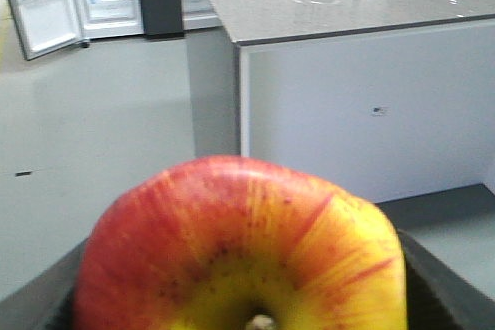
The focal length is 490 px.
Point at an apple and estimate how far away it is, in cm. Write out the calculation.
Pixel: (238, 277)
Edge pixels: (78, 276), (404, 276)
Size in pixels = 404 - 78 = 326 px
Physical size ≈ 6.0 cm
Distance = focal length * physical size / size in pixels = 490 * 6.0 / 326 = 9.0 cm
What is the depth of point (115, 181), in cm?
206.0
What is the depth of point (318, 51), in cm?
146.9
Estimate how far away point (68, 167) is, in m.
2.135
